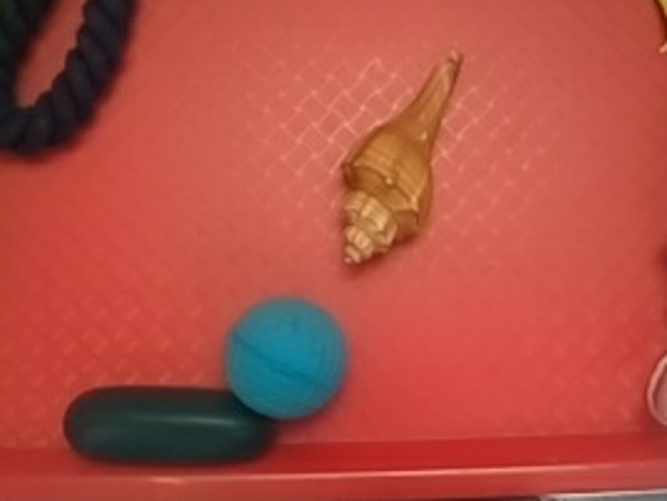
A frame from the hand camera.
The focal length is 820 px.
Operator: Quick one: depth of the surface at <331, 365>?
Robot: about 0.263 m
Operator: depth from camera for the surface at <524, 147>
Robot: about 0.294 m
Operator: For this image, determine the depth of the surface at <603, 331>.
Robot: about 0.287 m
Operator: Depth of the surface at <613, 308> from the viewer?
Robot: about 0.288 m
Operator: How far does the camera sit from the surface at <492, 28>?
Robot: about 0.299 m
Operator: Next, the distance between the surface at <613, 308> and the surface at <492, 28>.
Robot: about 0.111 m
